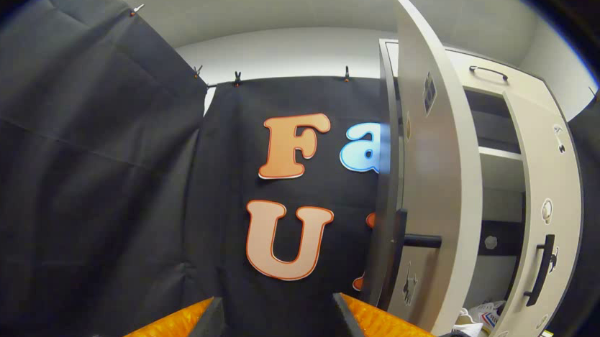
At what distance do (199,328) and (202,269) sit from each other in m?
0.860

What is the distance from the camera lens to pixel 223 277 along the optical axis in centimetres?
82.4

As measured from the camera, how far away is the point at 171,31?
186.0 cm

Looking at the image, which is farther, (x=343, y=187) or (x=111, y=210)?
(x=343, y=187)

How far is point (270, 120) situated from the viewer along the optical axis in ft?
3.318

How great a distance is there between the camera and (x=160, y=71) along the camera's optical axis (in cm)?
71.8

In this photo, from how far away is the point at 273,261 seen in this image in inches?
31.34

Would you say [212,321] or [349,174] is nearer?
[212,321]

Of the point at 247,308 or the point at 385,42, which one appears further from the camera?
the point at 247,308

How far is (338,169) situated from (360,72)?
0.652 meters

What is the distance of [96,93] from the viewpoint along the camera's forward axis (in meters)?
0.429

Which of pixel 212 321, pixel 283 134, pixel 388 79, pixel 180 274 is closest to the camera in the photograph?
pixel 212 321

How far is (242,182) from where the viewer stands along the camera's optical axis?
920mm

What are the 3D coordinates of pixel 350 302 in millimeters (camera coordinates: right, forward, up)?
(35, 121, -96)

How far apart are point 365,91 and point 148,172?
0.984 metres

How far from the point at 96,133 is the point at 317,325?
106.3cm

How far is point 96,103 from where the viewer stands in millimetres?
434

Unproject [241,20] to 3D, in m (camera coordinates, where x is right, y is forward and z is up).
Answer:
(-0.528, 1.830, 1.743)

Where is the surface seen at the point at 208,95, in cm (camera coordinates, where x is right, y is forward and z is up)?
(-48.6, 114.3, 47.3)

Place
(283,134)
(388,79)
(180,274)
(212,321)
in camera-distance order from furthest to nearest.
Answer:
(283,134), (180,274), (388,79), (212,321)

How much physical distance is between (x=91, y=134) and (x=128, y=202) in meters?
0.277

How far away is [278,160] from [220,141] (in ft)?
0.936

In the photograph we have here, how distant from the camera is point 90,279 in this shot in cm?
35.2
